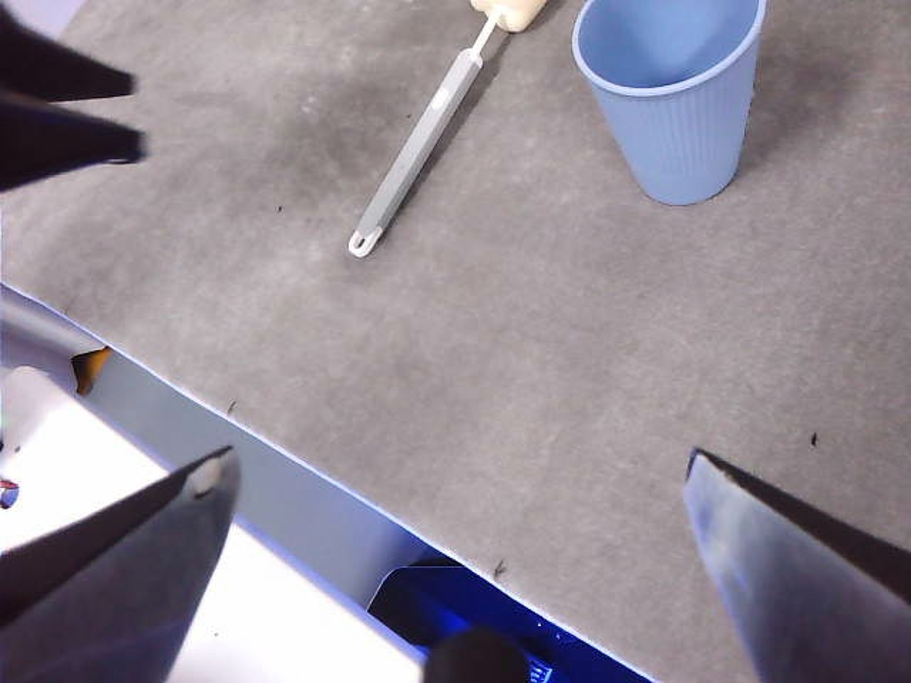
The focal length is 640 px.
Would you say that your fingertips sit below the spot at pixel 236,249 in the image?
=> yes
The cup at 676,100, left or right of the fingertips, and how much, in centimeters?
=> right by 8.9 cm
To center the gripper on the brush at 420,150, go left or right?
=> left
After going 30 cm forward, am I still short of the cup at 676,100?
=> no
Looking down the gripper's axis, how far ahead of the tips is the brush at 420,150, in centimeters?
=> 35.0 cm
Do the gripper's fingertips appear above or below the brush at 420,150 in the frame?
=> below
